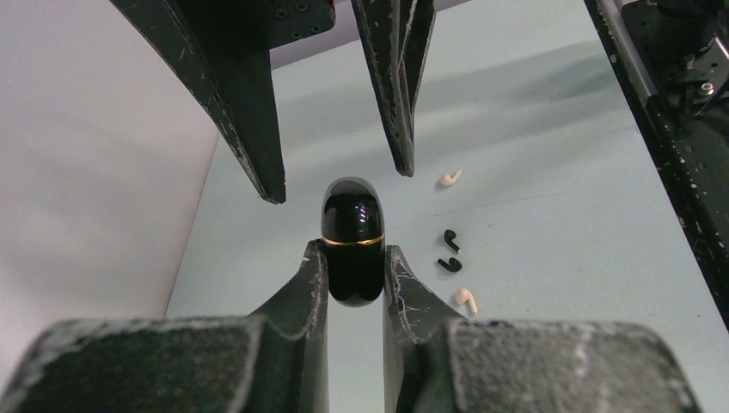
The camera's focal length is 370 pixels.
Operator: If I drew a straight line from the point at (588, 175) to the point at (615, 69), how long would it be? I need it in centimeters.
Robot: 17 cm
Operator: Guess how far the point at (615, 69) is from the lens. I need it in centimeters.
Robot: 49 cm
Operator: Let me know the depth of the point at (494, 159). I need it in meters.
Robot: 0.50 m
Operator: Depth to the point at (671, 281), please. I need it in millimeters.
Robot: 355 mm
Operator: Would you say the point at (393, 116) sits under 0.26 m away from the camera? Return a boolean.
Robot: True
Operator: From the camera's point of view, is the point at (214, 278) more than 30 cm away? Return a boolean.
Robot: True
